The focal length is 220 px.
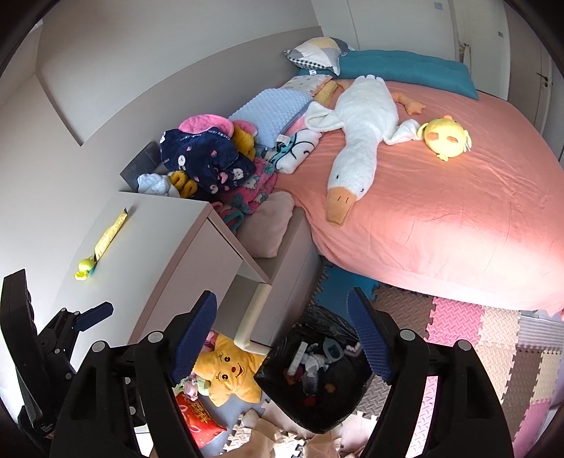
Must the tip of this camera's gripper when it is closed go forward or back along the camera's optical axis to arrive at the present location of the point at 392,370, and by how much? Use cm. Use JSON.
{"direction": "back", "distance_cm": 7.1}

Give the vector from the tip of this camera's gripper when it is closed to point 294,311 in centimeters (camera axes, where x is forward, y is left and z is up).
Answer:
(69.5, -4.8, -25.9)

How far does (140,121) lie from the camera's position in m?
0.57

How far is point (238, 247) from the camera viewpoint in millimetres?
448

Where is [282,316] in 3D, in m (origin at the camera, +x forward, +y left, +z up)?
(0.720, -0.002, -0.278)

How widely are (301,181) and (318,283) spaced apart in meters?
0.51

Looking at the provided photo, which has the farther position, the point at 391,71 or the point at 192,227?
the point at 391,71

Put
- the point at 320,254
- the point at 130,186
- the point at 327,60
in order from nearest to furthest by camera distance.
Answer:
1. the point at 130,186
2. the point at 320,254
3. the point at 327,60

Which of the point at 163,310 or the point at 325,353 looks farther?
the point at 325,353

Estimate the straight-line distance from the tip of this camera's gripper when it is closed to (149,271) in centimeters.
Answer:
27.2

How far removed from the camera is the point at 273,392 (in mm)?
603

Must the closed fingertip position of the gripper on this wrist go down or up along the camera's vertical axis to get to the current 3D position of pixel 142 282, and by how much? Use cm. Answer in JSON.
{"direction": "down", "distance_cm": 3.7}

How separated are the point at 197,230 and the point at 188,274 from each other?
77 millimetres

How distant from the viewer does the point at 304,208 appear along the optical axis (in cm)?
70.9

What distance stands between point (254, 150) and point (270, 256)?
366 mm

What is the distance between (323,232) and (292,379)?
59.9 cm

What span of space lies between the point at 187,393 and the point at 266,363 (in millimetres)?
492

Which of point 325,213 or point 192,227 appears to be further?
point 325,213

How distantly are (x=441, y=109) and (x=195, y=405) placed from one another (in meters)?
1.96

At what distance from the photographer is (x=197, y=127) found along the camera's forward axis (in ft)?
1.98

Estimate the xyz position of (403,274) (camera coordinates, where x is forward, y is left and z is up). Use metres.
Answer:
(0.734, -0.470, -0.148)

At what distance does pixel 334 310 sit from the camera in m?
0.90

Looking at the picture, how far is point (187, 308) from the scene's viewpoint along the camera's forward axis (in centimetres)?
34.3

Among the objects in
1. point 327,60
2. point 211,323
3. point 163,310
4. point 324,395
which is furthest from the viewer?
point 327,60

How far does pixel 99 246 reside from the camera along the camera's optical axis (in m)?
0.38

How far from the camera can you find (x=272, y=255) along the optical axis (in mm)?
637

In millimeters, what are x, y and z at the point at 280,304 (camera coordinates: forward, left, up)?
(684, 3, -220)
